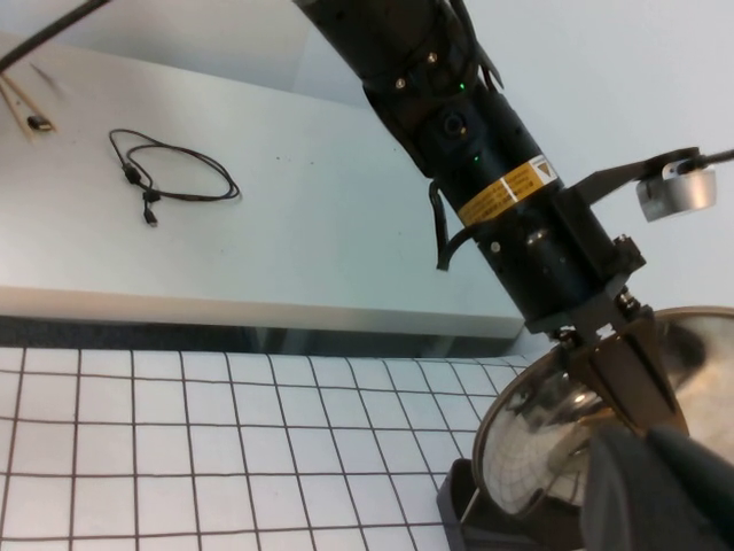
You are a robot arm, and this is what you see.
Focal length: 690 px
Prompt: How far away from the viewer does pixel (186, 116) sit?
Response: 90.8 cm

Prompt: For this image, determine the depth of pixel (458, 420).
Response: 68.5 cm

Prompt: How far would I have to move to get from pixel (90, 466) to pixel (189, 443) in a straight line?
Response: 7.6 cm

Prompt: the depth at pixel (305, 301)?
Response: 66.9 cm

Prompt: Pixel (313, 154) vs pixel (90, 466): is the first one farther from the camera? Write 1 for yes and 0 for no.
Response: 1

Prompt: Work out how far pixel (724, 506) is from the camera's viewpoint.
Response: 9.0 cm

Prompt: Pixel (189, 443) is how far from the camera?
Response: 55.2 cm

